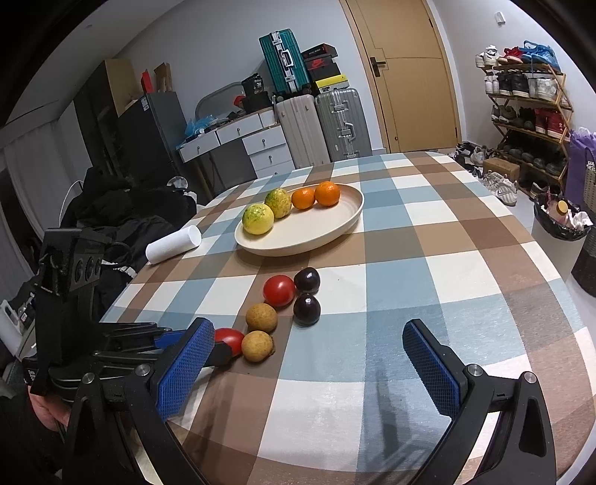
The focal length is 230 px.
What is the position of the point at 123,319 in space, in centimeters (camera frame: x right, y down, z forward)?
(-32.6, 10.8, 29.5)

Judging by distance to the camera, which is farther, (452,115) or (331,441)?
(452,115)

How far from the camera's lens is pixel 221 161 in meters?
2.295

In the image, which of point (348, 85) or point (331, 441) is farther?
point (348, 85)

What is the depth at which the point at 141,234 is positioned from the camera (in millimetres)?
655

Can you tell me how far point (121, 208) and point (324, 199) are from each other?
2.619ft

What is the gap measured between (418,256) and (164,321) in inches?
13.25

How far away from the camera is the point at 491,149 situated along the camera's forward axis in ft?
4.938

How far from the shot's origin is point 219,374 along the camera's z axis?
0.180 metres

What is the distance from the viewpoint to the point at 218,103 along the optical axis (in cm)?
191.0

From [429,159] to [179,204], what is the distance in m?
0.957

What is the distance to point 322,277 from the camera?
0.835 ft

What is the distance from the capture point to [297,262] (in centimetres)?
29.0

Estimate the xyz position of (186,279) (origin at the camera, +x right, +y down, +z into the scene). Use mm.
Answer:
(-201, 35, 336)

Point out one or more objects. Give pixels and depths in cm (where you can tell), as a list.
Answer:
- shoe rack (529, 112)
- white paper roll (173, 244): 40.4 cm
- held tomato (231, 337): 18.3 cm

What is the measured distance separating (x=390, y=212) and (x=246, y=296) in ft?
0.784

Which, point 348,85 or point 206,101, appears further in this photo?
point 206,101

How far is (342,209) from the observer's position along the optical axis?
0.365 meters
